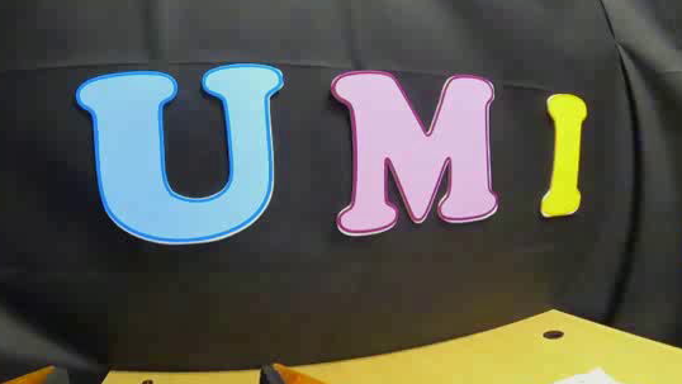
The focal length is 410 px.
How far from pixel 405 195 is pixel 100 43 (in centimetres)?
55.5

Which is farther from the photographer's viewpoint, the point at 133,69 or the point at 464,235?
the point at 464,235

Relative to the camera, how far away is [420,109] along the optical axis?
679 millimetres

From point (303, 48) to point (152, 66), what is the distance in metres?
0.238

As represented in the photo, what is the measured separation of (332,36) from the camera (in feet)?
2.047

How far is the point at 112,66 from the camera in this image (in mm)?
503

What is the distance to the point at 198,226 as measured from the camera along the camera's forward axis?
571 millimetres

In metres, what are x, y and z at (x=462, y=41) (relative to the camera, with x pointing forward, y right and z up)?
(0.714, 0.259, 0.309)

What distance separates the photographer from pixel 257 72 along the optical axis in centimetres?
58.2

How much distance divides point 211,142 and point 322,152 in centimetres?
17.4

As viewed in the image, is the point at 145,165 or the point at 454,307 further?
the point at 454,307

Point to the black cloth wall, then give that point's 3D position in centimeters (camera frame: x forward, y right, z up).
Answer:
(67,232), at (50.9, -40.8, -7.4)

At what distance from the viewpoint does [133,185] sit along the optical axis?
53.0 cm

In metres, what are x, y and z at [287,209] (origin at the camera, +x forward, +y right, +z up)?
(0.622, -0.083, -0.031)

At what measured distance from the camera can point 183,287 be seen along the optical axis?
0.582m

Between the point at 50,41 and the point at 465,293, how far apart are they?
0.902 m

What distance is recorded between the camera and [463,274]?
763 millimetres
